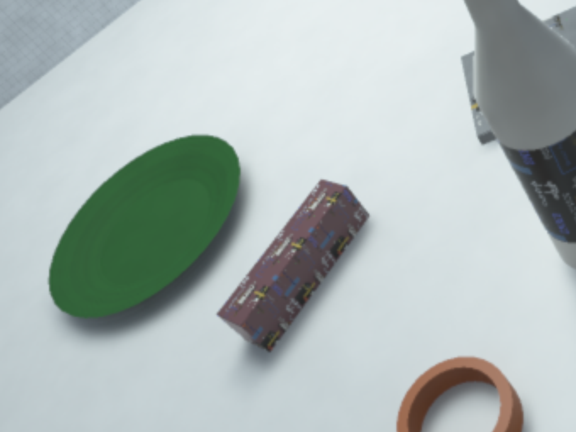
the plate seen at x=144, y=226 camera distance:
1.032 metres.
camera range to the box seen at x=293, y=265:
0.777 metres.
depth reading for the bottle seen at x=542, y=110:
0.517 metres.
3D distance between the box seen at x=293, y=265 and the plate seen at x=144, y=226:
0.310 metres.
